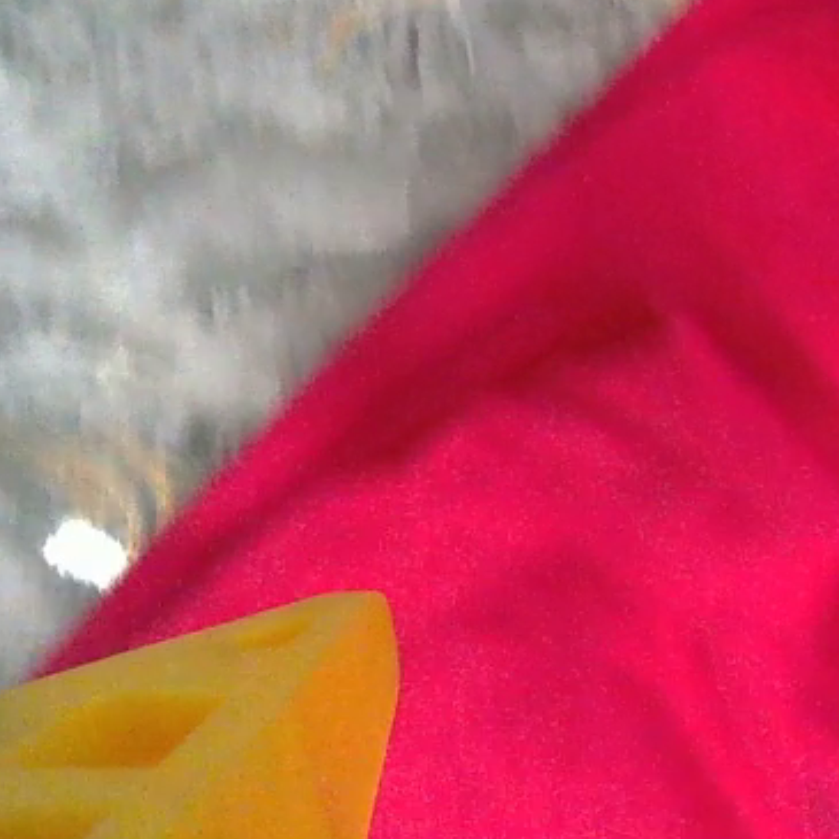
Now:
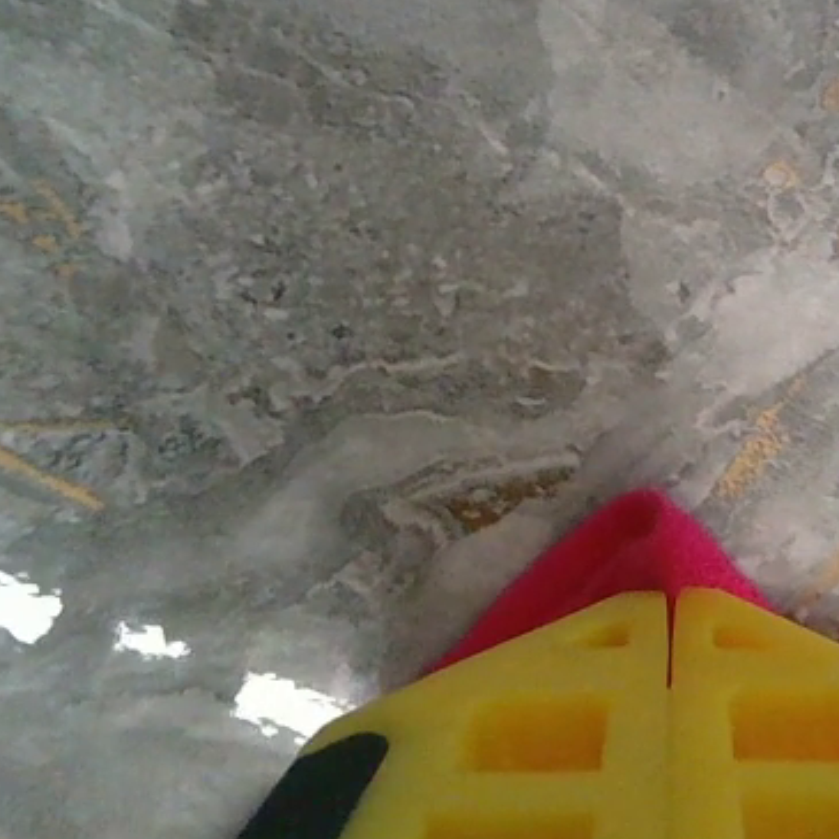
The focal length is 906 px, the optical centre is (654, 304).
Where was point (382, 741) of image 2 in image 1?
on the gripper
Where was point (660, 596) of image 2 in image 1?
on the gripper
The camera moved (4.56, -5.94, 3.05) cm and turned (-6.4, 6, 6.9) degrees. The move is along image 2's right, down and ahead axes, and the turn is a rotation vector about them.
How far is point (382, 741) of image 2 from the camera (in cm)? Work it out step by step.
Same point in image 1: it moves with the camera, so can't triangulate
Estimated depth: about 6.3 cm
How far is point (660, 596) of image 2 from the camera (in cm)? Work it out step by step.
Same point in image 1: it moves with the camera, so can't triangulate
Estimated depth: about 8.7 cm
